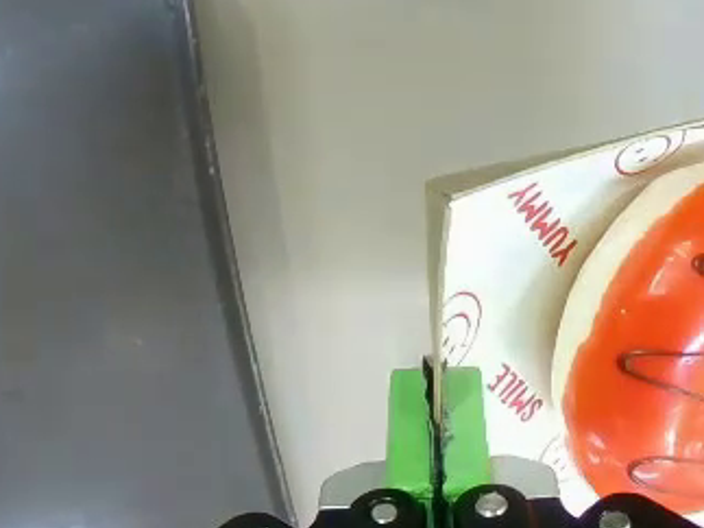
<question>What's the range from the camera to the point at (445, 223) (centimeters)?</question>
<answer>Maybe 15 centimeters.</answer>
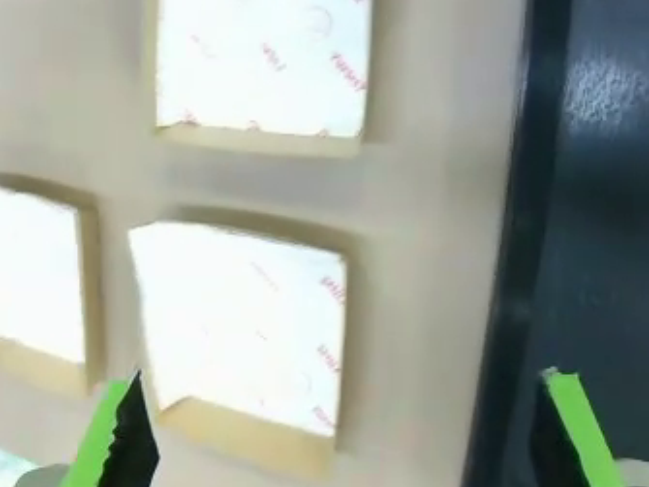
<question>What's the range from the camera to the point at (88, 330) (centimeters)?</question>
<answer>Maybe 48 centimeters.</answer>
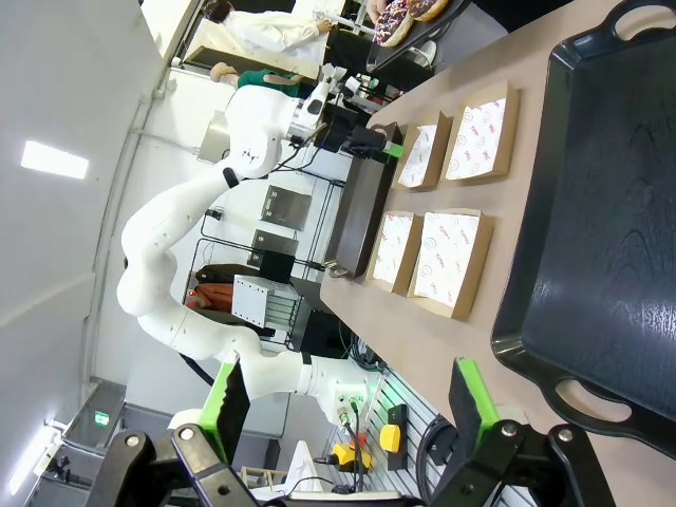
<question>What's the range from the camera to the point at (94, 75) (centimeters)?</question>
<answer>Maybe 221 centimeters.</answer>
